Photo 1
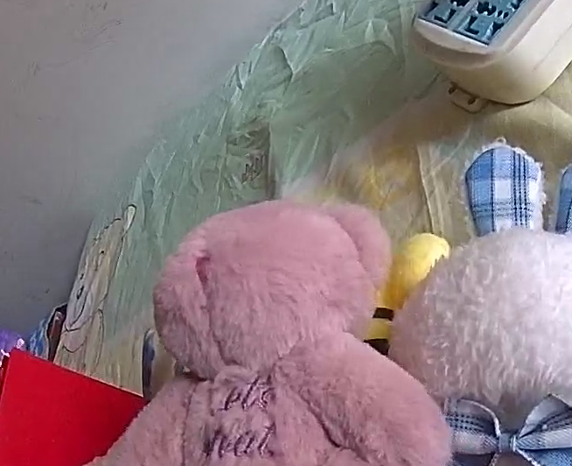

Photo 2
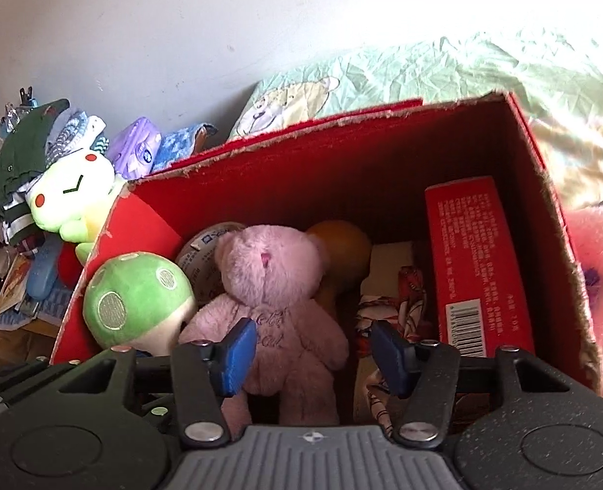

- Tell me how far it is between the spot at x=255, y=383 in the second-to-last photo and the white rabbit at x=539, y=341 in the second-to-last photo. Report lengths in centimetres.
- about 7.2 centimetres
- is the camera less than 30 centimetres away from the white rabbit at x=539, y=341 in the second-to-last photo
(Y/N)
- Y
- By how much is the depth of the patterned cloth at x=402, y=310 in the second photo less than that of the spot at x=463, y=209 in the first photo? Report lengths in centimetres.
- 6.7 centimetres
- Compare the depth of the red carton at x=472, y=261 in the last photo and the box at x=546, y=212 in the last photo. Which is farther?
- the red carton
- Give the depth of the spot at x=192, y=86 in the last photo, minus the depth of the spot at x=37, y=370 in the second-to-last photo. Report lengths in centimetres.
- 31.2 centimetres
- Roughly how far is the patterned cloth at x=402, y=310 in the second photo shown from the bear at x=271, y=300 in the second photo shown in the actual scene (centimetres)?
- about 8.0 centimetres
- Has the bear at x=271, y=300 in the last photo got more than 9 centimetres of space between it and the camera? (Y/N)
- Y
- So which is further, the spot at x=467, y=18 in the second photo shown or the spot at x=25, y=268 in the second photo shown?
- the spot at x=25, y=268 in the second photo shown
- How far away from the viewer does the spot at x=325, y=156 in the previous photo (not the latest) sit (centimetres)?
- about 40.2 centimetres
